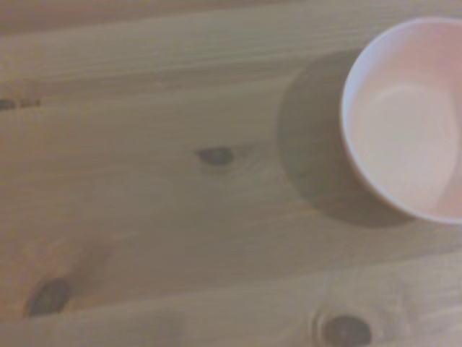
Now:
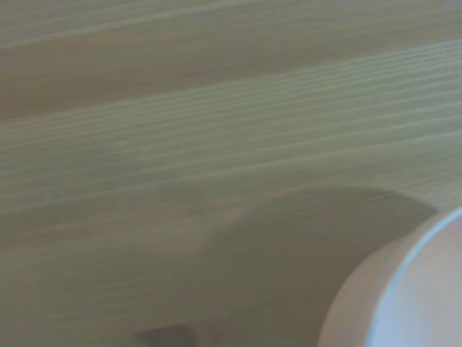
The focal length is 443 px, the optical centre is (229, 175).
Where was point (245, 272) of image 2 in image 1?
[265, 117]
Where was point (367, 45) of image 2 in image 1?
out of view
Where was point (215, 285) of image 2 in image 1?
[247, 124]
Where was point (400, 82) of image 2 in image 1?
[359, 15]
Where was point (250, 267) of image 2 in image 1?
[268, 114]
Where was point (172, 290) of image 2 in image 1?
[220, 125]
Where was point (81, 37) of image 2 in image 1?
out of view
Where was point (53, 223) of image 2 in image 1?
[149, 84]
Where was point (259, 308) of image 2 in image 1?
[273, 137]
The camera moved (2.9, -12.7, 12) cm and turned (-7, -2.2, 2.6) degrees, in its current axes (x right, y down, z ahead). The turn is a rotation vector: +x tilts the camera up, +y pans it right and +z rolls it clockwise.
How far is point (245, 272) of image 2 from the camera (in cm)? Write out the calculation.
Match in image 1: (265, 117)
Lens distortion: small
Corrected for the turn = (265, 117) rotated by (7, 2.2, -2.6) degrees = (279, 58)
Disparity in y = 58 - 272 = -214 px
Pixels from centre = 58 - 175 = -117 px
Depth = (focal length * move down - pixels from centre * move ahead) / disparity = (443 * (-12.7) - (-117) * 12) / (-214) = (-5626.1 - (-1404)) / (-214) = -4222.1 / (-214) = 19.7 cm
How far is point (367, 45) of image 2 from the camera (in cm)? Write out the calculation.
Match in image 1: out of view, so can't triangulate
Depth by eye: about 20.6 cm
